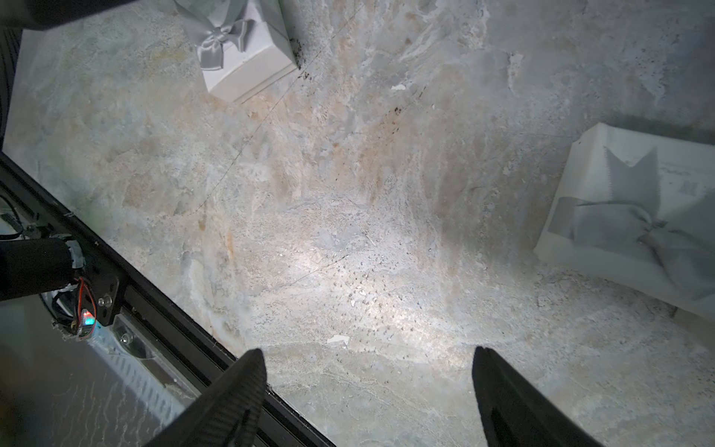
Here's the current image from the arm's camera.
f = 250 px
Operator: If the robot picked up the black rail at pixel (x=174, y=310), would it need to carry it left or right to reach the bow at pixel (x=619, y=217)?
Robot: right
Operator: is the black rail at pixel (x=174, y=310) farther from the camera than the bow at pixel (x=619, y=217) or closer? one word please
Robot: farther
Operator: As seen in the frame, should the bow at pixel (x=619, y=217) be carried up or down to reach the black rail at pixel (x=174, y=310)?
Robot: down
